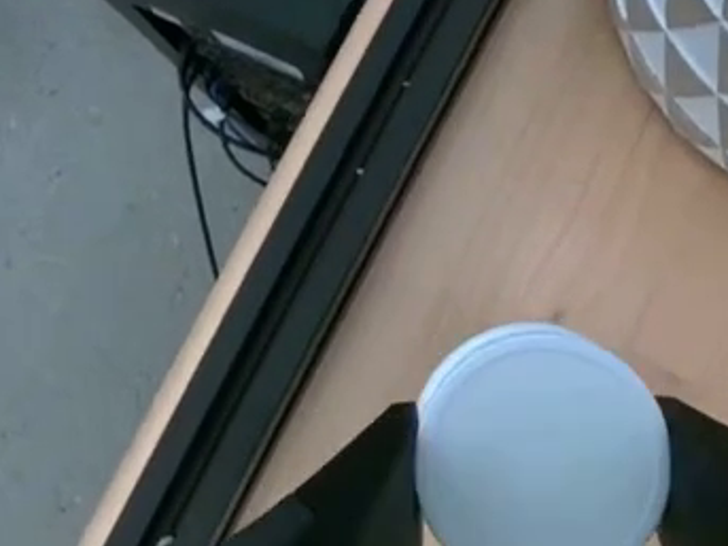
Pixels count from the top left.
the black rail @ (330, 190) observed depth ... 149 millimetres
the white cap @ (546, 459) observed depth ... 87 millimetres
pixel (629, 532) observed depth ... 85 millimetres
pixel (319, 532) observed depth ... 65 millimetres
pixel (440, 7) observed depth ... 152 millimetres
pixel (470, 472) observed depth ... 89 millimetres
